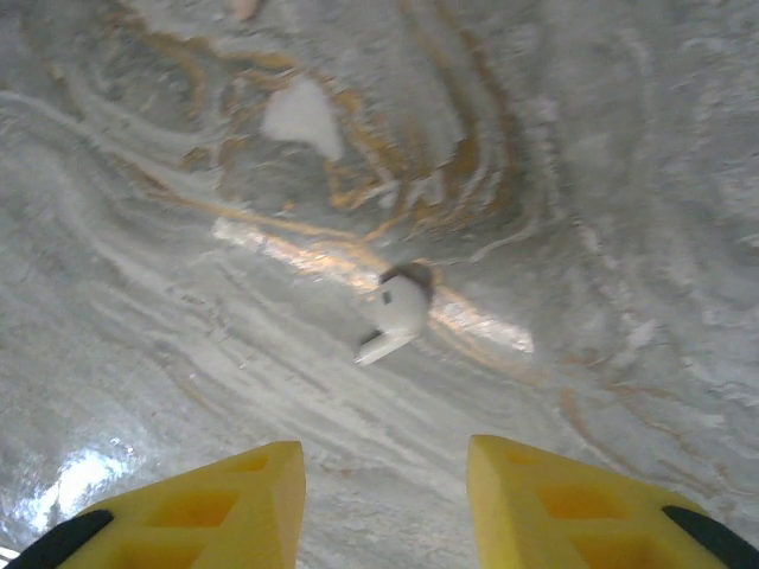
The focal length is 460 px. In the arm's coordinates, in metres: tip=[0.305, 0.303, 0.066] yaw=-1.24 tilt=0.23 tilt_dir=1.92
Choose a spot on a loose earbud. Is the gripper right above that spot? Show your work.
Loose earbud: at (399, 309)
Where the gripper would land: (422, 333)
Error right in the image ≈ -0.007 m
Error up in the image ≈ 0.008 m
Image right, in the arm's axes = (cos(yaw), sin(yaw)) = (cos(-1.24), sin(-1.24)) = (0.325, -0.946)
Image up, in the arm's axes = (-sin(yaw), cos(yaw)) = (0.946, 0.325)
Move = error right × image right + error up × image up = -0.007 × (0.325, -0.946) + 0.008 × (0.946, 0.325) = (0.005, 0.009) m
Target = tip + move = (0.305, 0.303) + (0.005, 0.009) = (0.310, 0.312) m
Distance to move = √(0.005² + 0.009²) = 0.010 m
Lined up (within 0.02 m)? 0.010 < 0.02, so yes
